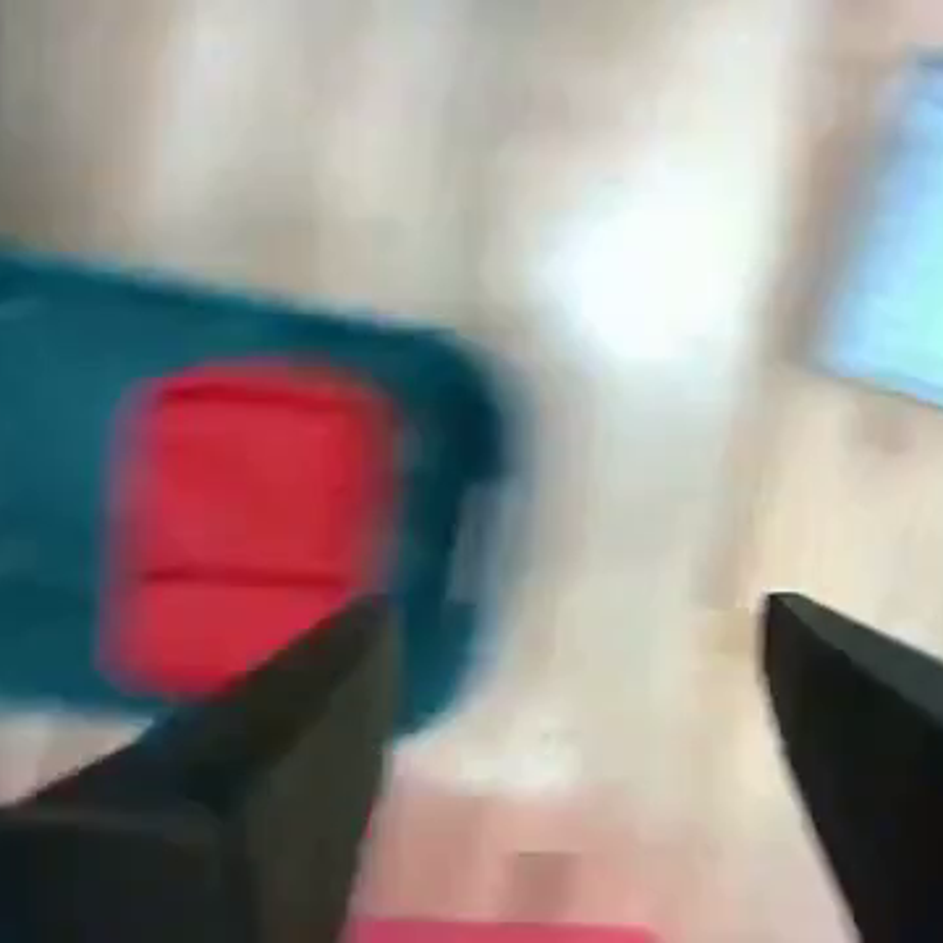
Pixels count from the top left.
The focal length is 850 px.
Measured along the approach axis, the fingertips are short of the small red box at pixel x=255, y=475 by 2.3 inches.
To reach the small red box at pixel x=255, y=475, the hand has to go left.
